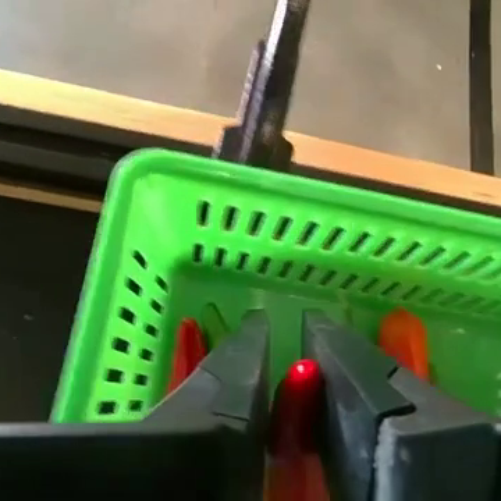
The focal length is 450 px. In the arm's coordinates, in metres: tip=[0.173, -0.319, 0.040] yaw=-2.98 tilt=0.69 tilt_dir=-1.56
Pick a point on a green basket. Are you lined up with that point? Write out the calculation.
Green basket: pixel (351, 263)
Going straight down, the gripper lands at: (264, 348)
Gap right in the image: about 0.023 m
Gap up in the image: about 0.023 m
Image right, in the arm's axes = (cos(yaw), sin(yaw)) = (cos(-2.98), sin(-2.98)) = (-0.987, -0.161)
Image up, in the arm's axes = (-sin(yaw), cos(yaw)) = (0.161, -0.987)
Move = gap right * image right + gap up * image up = 0.023 * (-0.987, -0.161) + 0.023 * (0.161, -0.987) = (-0.019, -0.026) m
New position = tip + move = (0.173, -0.319) + (-0.019, -0.026) = (0.154, -0.345) m
Distance to move = sqrt((-0.019)^2 + (-0.026)^2) = 0.032 m
Lined up (within 0.02 m)? 0.032 >= 0.02, so no
